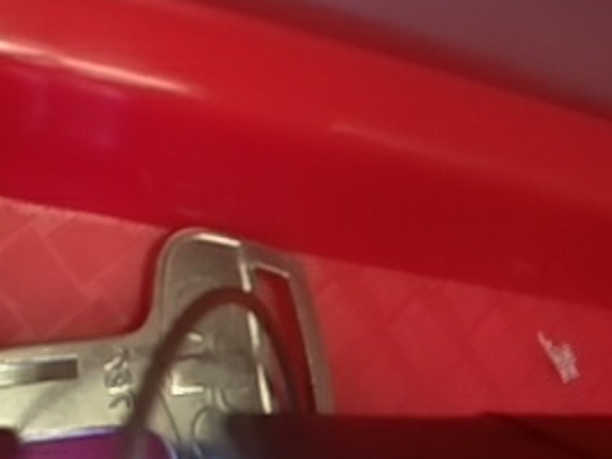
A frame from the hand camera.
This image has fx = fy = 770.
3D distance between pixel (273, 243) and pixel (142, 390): 3 centimeters
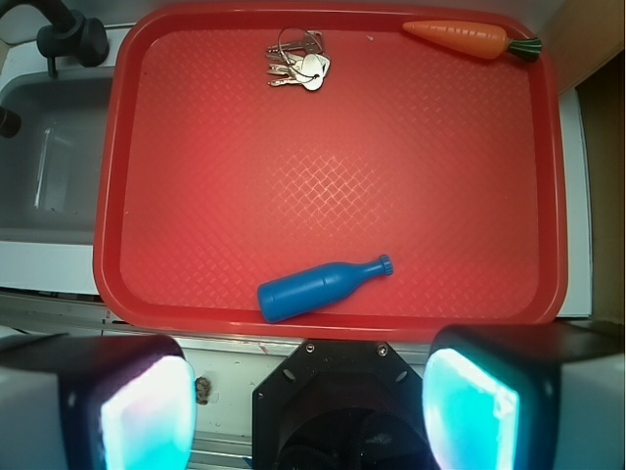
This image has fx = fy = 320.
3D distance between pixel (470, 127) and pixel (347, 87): 12 centimeters
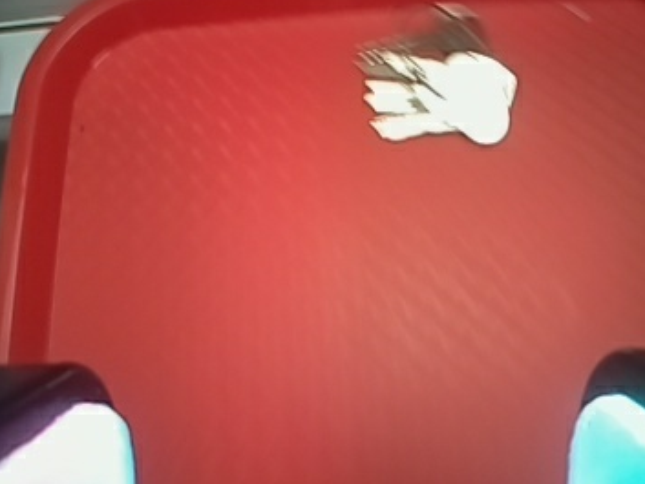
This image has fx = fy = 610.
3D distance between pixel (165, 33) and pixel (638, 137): 21 centimeters
